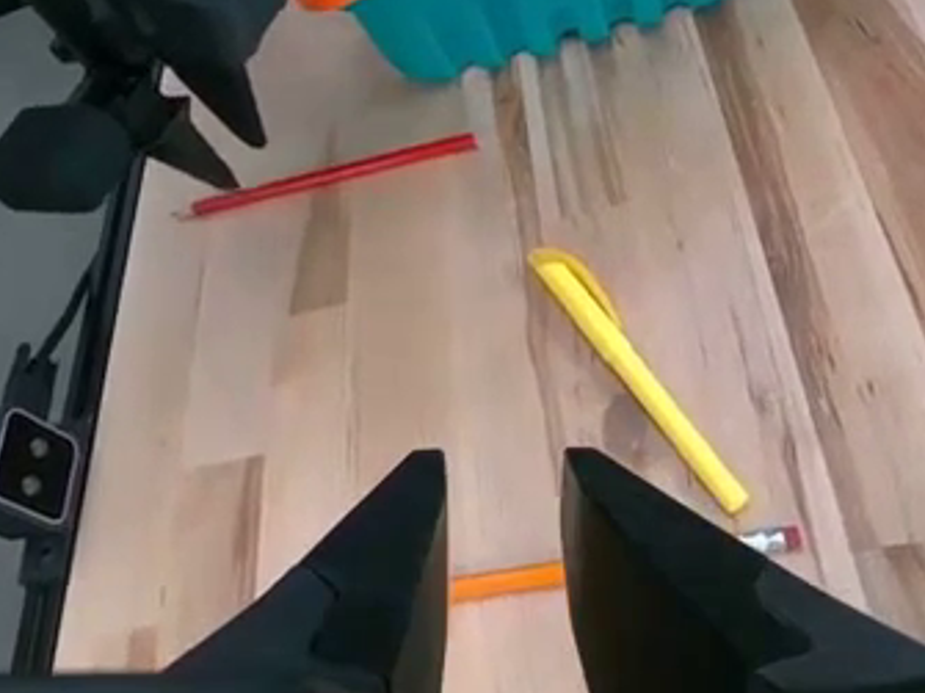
Q1. How much approach distance remains between the fingertips and the yellow pen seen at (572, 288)?
(A) 25.3 centimeters (B) 13.4 centimeters (C) 47.7 centimeters (D) 7.1 centimeters
A1. A

Q2. The yellow pen, left or right of the fingertips, and how much?
(A) 4.8 centimeters to the right (B) 4.8 centimeters to the left
A2. A

